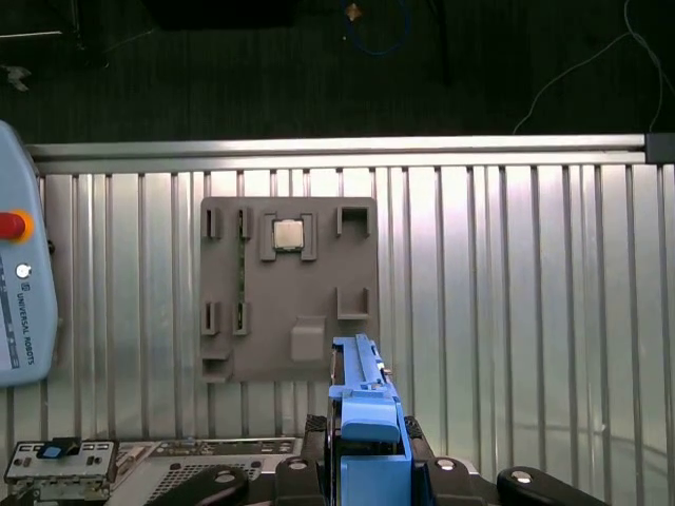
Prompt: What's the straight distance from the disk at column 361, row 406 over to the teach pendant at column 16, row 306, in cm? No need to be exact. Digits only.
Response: 49

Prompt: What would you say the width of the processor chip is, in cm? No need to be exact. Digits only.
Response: 3

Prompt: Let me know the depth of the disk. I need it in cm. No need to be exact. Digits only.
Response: 13

